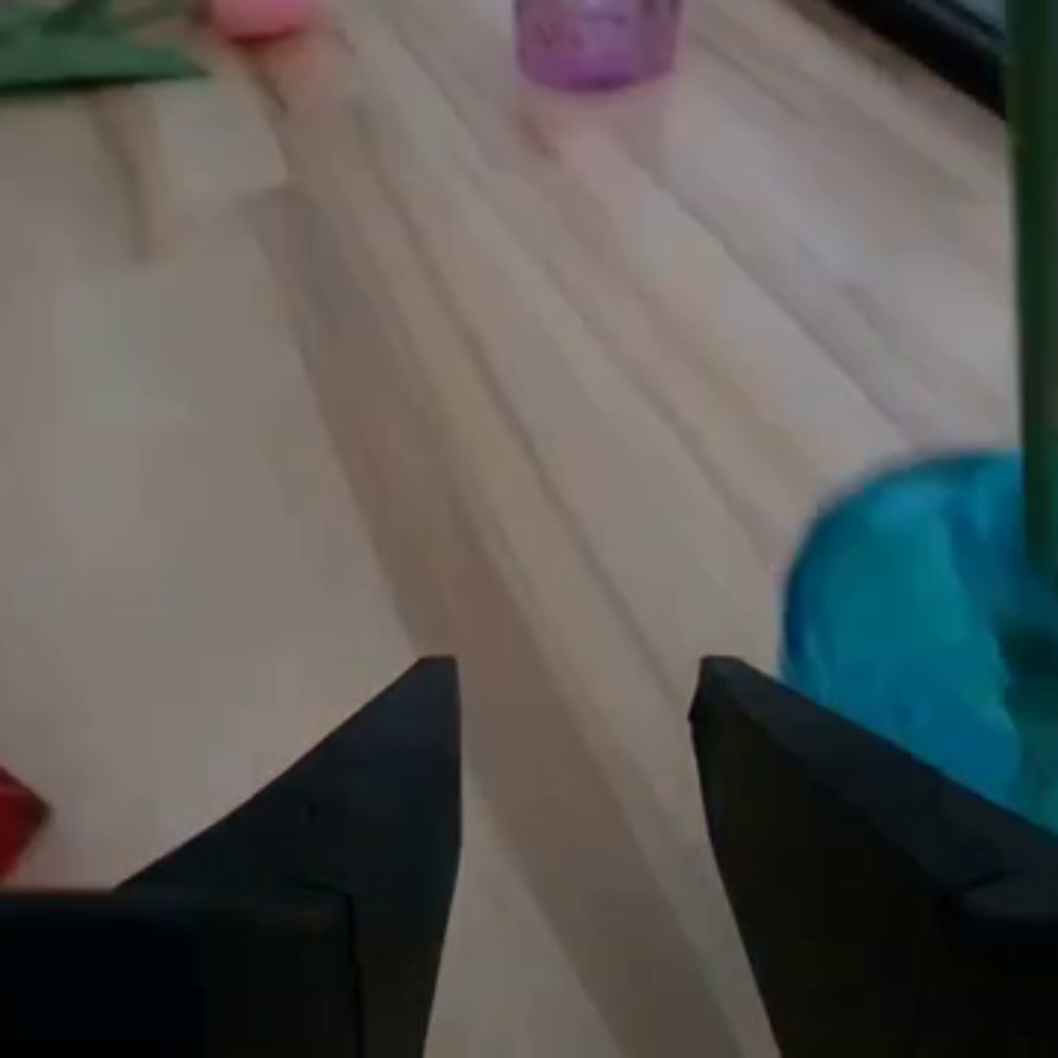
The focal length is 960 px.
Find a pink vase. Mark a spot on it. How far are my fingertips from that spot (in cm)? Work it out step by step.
Where the fingertips would meet: pixel (590, 695), depth ~ 10.9 cm
Pink vase: pixel (595, 45), depth ~ 37.5 cm
Forward = object depth - fingertip depth = 37.5 - 10.9 = 26.6 cm
Right of the fingertips ~ 2.8 cm
Down from the fingertips ~ -21.0 cm
Distance = sqrt(forward**2 + right**2 + down**2) = sqrt(26.6**2 + 2.8**2 + (-21.0)**2) = 34.0 cm
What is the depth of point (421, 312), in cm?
30.4
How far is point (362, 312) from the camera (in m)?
0.306
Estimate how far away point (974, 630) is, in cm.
13.1
